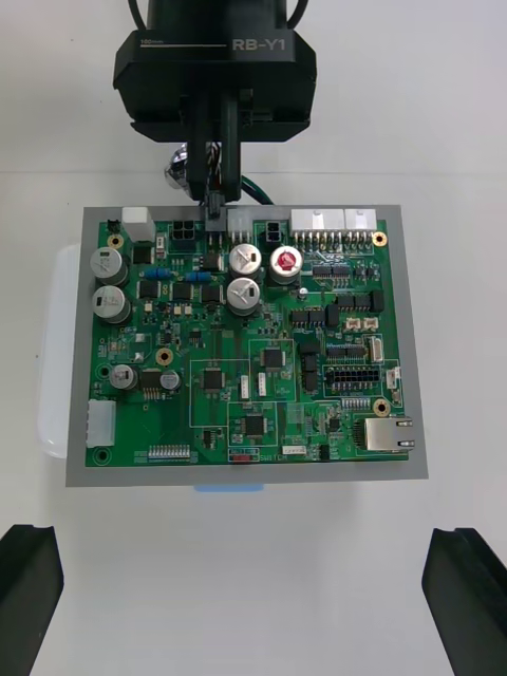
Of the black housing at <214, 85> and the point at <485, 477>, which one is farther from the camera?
point at <485, 477>
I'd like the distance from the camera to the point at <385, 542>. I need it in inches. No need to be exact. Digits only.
14
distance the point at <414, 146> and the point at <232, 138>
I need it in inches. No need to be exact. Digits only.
11
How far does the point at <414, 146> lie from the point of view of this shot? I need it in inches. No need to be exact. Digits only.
17
